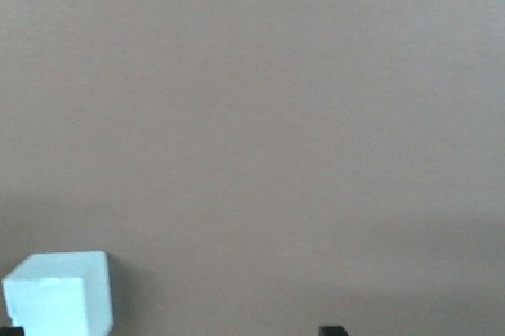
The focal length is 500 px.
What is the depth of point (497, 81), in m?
0.361
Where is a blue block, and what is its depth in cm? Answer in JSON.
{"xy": [58, 305], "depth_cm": 33.7}
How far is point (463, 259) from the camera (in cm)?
38.4
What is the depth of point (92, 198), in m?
0.386
